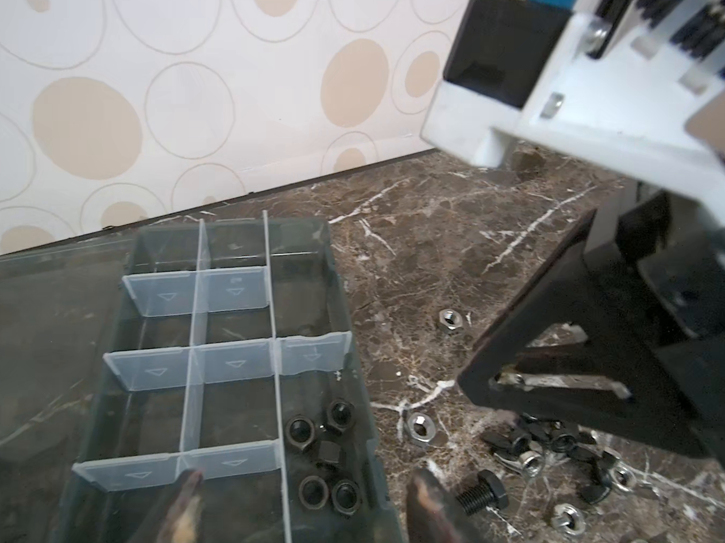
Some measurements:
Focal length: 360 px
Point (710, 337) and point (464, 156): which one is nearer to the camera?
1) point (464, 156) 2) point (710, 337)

2

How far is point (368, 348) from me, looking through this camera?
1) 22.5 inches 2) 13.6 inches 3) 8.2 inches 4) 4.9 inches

2

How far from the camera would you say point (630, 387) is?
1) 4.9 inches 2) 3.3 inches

1

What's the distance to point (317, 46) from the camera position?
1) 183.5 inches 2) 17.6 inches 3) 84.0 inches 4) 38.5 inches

2

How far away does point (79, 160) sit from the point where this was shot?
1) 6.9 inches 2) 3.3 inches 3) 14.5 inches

3

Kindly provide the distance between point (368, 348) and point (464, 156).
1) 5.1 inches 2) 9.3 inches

2

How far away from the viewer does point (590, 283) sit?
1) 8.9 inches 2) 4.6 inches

2

